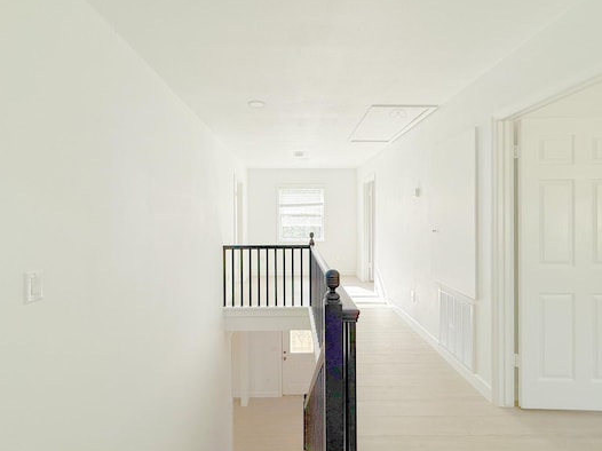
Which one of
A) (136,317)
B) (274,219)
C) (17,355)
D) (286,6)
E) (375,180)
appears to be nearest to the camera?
(17,355)

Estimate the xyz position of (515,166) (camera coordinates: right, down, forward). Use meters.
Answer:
(1.60, -0.44, 2.94)

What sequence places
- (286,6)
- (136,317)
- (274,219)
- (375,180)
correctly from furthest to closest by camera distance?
1. (274,219)
2. (375,180)
3. (136,317)
4. (286,6)

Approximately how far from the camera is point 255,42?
245cm

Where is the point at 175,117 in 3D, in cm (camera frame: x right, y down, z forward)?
(-113, -97, 355)

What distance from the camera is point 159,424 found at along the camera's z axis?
3.10 metres

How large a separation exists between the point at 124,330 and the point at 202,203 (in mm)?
2199

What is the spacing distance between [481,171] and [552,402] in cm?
180

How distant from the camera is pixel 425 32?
7.76 ft

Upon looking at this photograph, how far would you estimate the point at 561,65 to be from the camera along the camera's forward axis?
2204 mm

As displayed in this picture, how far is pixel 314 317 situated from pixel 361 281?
4596mm

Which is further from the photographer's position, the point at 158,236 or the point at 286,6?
the point at 158,236

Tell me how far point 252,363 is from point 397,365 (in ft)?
16.3

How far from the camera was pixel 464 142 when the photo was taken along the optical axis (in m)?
3.43

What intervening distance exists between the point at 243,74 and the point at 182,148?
1098 millimetres

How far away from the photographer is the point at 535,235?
290 centimetres

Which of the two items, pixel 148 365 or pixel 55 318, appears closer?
pixel 55 318

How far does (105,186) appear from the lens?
7.30 ft

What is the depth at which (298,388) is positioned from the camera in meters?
8.21

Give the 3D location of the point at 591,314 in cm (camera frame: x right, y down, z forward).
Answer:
(210, 64, 286)

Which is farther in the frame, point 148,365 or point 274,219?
point 274,219

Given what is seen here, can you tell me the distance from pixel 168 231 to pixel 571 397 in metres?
3.33

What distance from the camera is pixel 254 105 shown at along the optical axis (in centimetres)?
389
